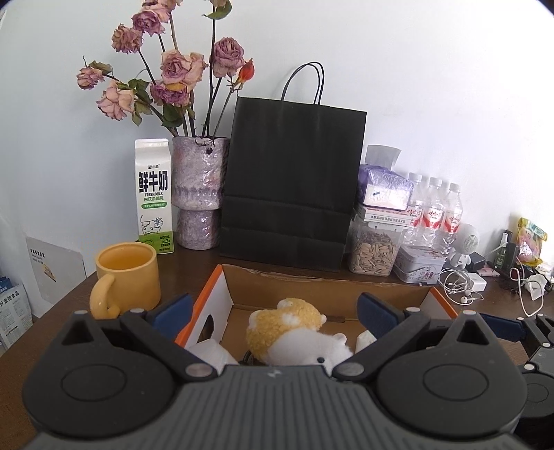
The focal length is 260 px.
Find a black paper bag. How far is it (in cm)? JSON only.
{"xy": [291, 186], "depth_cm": 48.7}
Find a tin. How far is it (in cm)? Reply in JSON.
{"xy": [419, 265], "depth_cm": 48.5}
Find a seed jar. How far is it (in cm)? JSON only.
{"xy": [374, 252], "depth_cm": 50.0}
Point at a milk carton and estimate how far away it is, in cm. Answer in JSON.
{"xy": [154, 197], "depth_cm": 45.6}
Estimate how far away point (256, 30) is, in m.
0.47
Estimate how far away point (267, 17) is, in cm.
46.0
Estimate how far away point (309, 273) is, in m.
0.51
